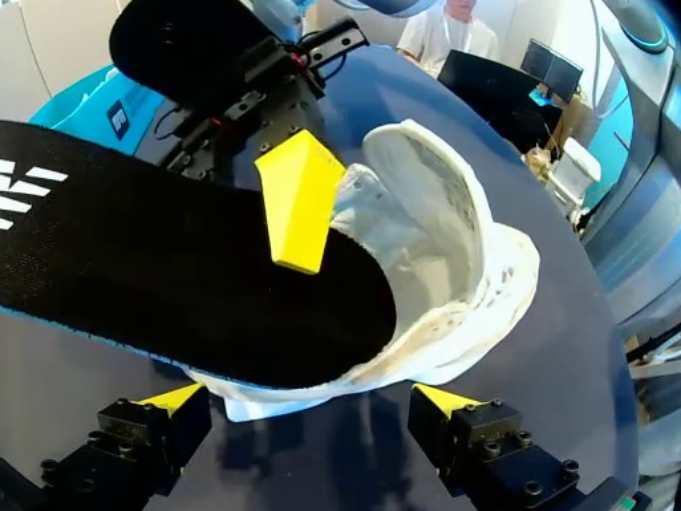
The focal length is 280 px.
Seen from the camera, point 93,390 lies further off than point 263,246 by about 6.9 cm.
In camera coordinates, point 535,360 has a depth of 20.7 cm.
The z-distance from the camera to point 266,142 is 9.0 cm.
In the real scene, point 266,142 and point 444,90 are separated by 62.3 cm, point to point.
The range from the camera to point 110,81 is 24.6 cm.
